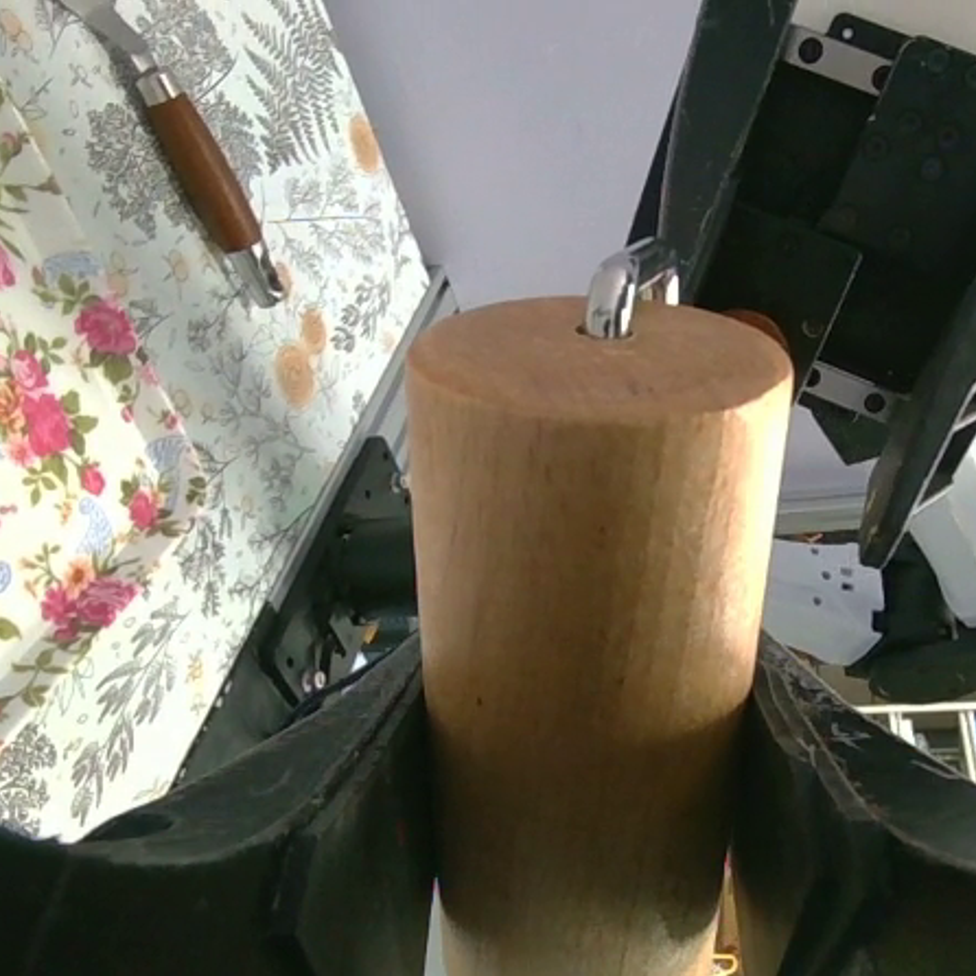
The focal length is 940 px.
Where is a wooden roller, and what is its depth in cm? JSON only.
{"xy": [596, 443], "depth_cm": 8.4}
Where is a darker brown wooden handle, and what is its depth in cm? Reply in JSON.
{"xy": [191, 147], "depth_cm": 45.8}
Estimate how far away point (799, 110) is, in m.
0.238
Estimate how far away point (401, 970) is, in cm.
10.3
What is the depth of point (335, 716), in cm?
10.0
